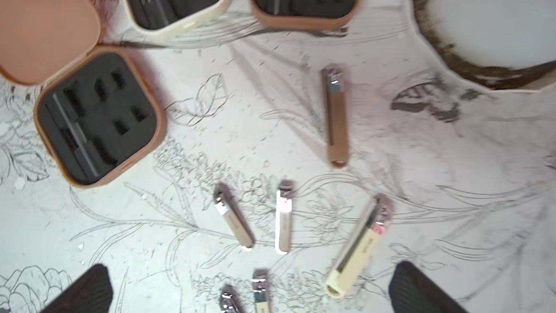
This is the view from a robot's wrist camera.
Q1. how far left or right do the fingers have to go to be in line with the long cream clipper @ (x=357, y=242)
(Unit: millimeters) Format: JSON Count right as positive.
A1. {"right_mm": 88}

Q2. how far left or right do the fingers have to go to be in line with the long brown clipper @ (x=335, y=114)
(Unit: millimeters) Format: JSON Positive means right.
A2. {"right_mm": 76}

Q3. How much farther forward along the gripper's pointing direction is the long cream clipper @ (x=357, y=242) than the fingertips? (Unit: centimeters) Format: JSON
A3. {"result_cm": 11.0}

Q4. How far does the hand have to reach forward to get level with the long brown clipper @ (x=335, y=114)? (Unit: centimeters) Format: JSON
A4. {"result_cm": 17.8}

